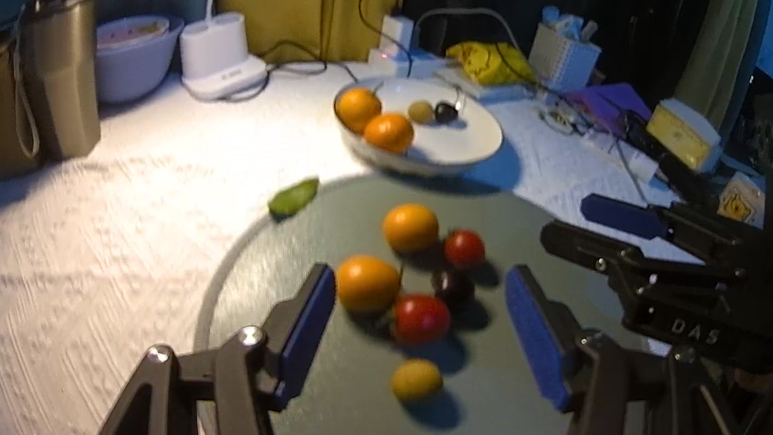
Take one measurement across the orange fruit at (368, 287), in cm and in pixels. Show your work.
Actual size ≈ 3.5 cm
Opposite edges: (368, 255), (368, 318)
Size in pixels = 318 − 255 = 63 px
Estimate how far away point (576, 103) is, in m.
0.495
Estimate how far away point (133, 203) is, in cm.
19.1
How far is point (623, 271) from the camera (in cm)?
11.6
